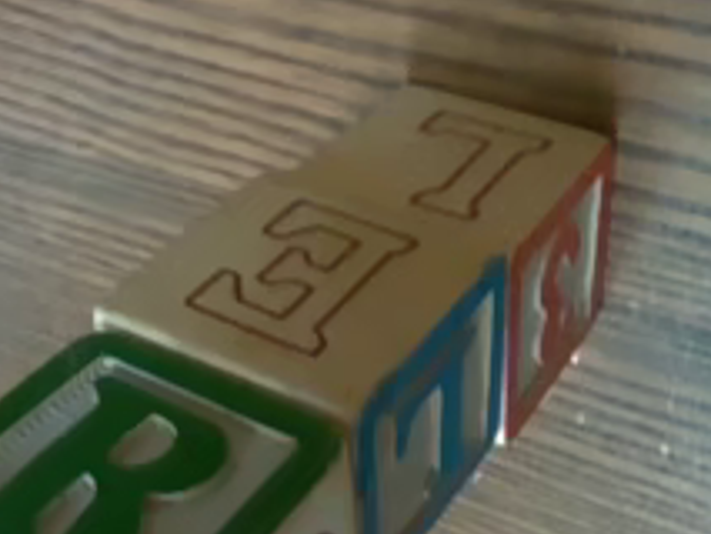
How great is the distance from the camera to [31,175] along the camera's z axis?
21.1 centimetres

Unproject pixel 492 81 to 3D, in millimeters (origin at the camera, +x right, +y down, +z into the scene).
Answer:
(18, -23, 140)

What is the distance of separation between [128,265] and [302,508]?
0.419 ft

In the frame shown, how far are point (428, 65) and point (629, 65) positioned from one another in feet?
0.093

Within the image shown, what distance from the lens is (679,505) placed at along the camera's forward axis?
0.161 meters

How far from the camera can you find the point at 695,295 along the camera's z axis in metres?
0.139

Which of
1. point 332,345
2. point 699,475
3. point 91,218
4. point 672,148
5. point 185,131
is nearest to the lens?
point 332,345

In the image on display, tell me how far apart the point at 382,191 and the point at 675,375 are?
2.12 inches

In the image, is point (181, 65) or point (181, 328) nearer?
point (181, 328)

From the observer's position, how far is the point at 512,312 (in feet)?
0.391

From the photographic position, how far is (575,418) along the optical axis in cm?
16.4

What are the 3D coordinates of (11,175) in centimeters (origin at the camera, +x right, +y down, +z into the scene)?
(-6.3, -1.6, 21.4)

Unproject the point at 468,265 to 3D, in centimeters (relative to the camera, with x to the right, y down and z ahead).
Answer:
(1.2, 0.0, 11.0)

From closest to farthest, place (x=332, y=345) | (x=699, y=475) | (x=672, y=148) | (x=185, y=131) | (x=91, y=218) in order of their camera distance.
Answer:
(x=332, y=345), (x=672, y=148), (x=699, y=475), (x=185, y=131), (x=91, y=218)

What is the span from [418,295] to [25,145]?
0.121 m

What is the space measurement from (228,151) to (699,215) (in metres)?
0.076

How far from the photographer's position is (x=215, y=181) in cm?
18.2

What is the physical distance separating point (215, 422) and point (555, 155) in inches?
2.24

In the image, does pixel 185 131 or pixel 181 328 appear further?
pixel 185 131

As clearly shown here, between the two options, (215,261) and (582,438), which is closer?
(215,261)

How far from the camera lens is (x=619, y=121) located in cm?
13.2

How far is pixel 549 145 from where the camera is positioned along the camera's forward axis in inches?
5.18

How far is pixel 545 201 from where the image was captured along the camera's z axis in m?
0.122
